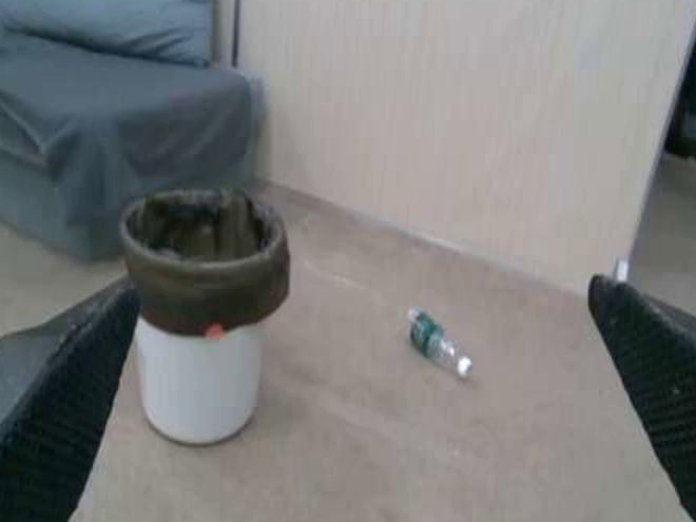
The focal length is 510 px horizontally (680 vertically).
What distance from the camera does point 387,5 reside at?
1.579m

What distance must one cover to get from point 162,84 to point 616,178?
126.0 cm

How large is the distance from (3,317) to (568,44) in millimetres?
1451

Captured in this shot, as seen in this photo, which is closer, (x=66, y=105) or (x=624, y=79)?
(x=66, y=105)

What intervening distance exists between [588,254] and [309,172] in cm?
91.1

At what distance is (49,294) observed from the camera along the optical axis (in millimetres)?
1080

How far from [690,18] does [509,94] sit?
0.434 m

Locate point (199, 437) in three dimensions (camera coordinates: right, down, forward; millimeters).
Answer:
(-237, 211, 805)

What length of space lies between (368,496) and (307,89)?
1.192 meters

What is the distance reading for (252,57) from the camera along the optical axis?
5.865 feet

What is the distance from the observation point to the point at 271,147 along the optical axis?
184.8cm

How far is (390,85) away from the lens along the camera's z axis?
5.372 feet

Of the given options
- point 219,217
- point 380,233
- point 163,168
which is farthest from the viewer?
point 380,233

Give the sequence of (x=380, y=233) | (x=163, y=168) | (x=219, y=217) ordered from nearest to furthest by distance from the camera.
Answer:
(x=219, y=217) < (x=163, y=168) < (x=380, y=233)

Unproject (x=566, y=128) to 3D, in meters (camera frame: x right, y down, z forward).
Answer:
(0.611, -0.278, 1.484)

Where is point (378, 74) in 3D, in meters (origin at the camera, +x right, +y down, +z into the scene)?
(0.092, -0.439, 1.642)

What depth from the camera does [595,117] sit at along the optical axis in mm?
1451

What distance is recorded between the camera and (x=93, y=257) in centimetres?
120.2

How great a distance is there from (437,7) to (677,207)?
5.865 feet

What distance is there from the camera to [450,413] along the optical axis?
3.299 ft

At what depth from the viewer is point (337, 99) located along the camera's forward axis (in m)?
1.712

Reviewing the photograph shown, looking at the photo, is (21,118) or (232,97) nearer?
(21,118)

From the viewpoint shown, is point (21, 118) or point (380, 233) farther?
point (380, 233)
